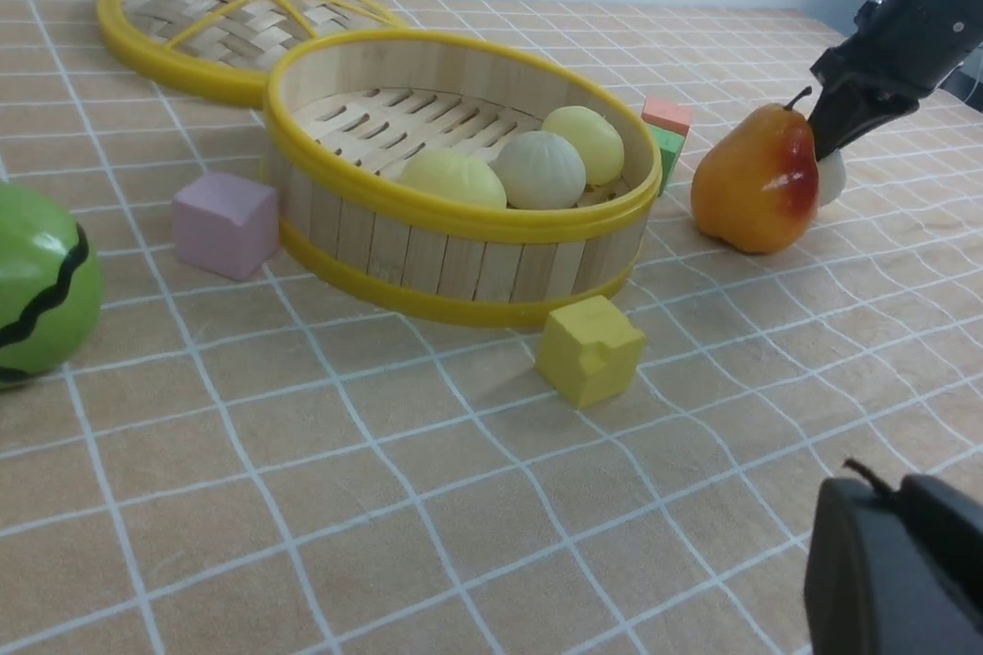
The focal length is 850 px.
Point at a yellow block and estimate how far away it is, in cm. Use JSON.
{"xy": [592, 343], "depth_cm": 38.6}
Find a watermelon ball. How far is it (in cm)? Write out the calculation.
Pixel: (25, 276)
Endpoints: (25, 188), (25, 380)
Size in the image = 380 - 188 = 192 px
Real size ≈ 7.0 cm
Depth = focal length · real size / size in the image = 850 · 7.0 / 192 = 31.0 cm
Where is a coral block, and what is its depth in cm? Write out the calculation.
Pixel: (664, 114)
Endpoints: (644, 106), (690, 123)
Size in the image = √((690 - 644)² + (123 - 106)²) = 49 px
Real size ≈ 3.7 cm
Depth = focal length · real size / size in the image = 850 · 3.7 / 49 = 64.2 cm
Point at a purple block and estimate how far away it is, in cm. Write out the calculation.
Pixel: (225, 207)
Endpoints: (171, 207), (278, 241)
Size in the image = √((278 - 171)² + (241 - 207)²) = 112 px
Real size ≈ 5.1 cm
Depth = focal length · real size / size in the image = 850 · 5.1 / 112 = 38.7 cm
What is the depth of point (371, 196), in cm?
39.2
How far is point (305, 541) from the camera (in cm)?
30.3
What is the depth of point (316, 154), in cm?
39.9
